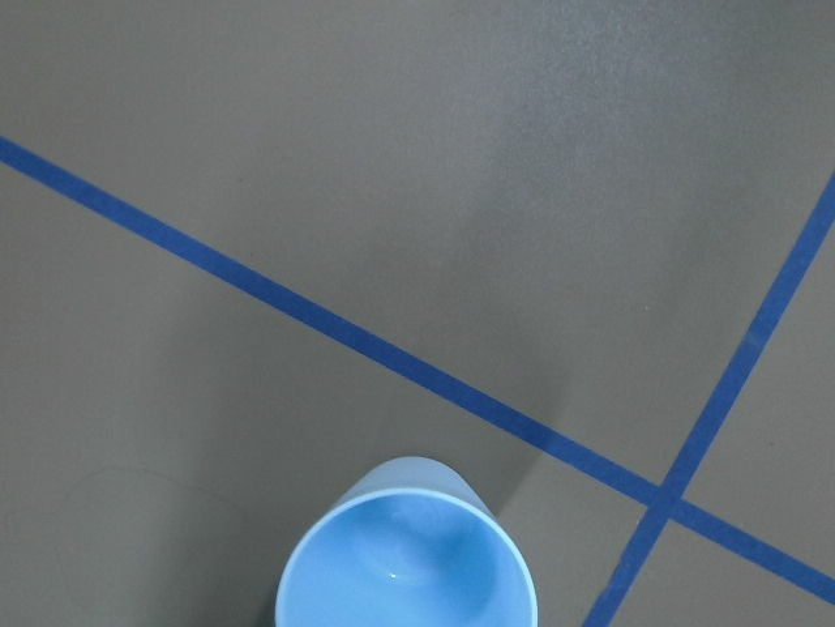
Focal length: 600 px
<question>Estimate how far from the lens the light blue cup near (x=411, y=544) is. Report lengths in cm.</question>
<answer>25.9 centimetres.</answer>
